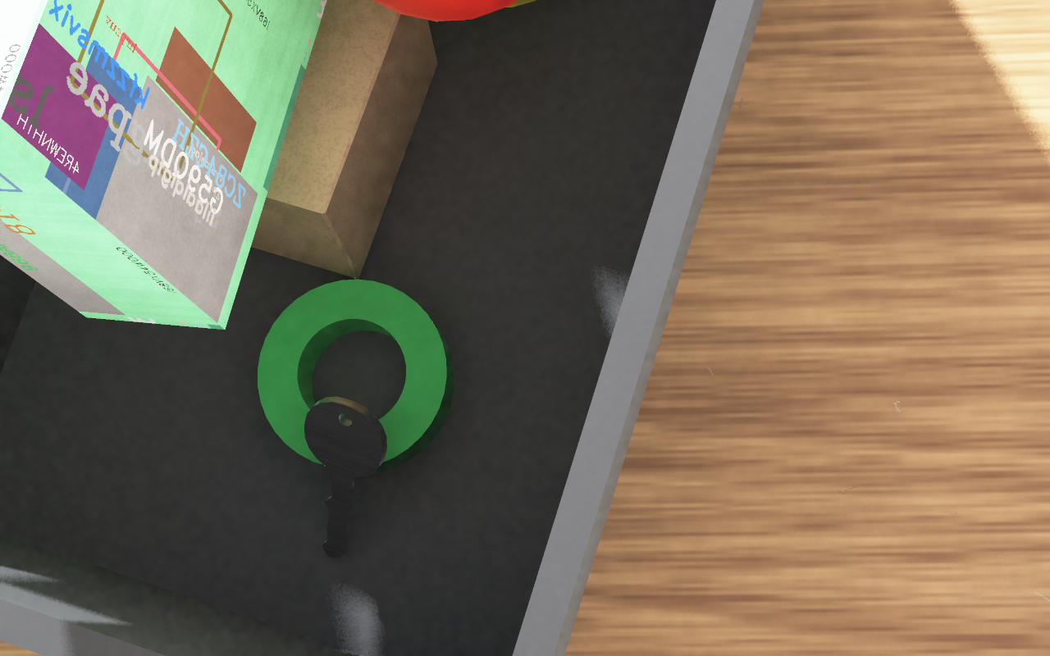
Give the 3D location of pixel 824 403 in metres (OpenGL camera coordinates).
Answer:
(0.090, -0.022, -0.405)

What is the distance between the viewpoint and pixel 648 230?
29.5 cm

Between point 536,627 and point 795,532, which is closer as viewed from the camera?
point 536,627

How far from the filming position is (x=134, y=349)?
0.419 metres

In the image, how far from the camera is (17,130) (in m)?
0.245

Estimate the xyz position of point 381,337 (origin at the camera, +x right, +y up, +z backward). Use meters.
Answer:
(-0.044, -0.003, -0.414)

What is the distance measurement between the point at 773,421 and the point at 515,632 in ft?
0.324

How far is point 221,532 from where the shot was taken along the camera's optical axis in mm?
407

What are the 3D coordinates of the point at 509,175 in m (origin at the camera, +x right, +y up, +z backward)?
(-0.005, 0.047, -0.421)

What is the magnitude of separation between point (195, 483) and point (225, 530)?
0.68 inches

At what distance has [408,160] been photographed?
42.4 cm

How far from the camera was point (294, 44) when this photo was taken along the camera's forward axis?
1.098 ft

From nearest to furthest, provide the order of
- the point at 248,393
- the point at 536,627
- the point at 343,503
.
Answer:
1. the point at 536,627
2. the point at 343,503
3. the point at 248,393

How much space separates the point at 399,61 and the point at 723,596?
0.181 m

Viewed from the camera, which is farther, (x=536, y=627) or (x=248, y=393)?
(x=248, y=393)

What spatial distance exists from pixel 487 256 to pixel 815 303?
0.101 meters

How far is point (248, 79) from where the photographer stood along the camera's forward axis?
0.316 metres

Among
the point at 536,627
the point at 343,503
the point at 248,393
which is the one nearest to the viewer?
the point at 536,627

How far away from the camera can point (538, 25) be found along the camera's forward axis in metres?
0.429

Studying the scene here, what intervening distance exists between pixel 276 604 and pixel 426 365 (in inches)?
3.35

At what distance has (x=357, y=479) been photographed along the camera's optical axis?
407mm

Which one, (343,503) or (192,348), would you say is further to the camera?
(192,348)

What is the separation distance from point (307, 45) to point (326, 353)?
109 mm
